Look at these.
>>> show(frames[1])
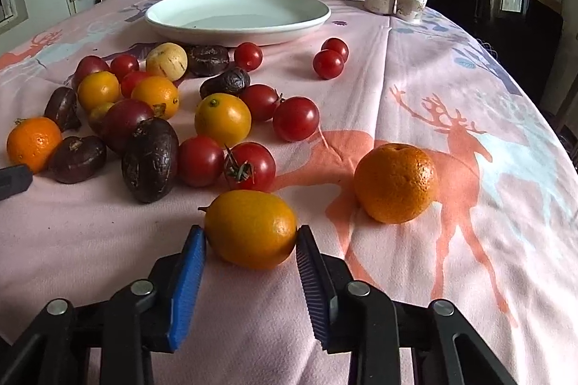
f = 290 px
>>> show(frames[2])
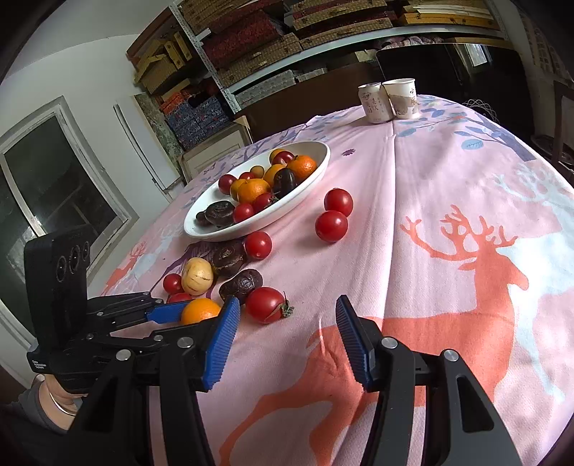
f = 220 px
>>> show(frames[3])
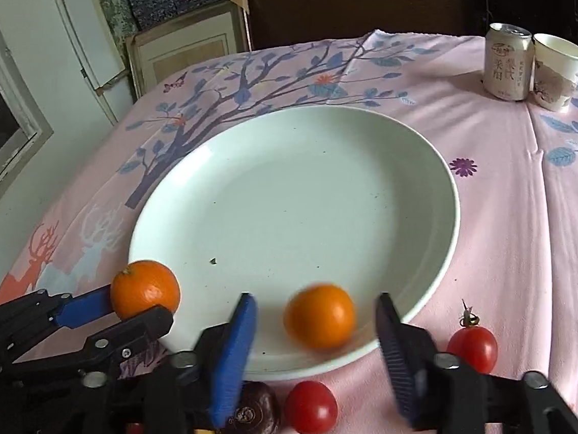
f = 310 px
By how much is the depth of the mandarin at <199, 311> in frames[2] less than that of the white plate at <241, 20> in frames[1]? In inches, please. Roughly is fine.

9 inches

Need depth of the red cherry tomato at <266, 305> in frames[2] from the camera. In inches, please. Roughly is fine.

6 inches

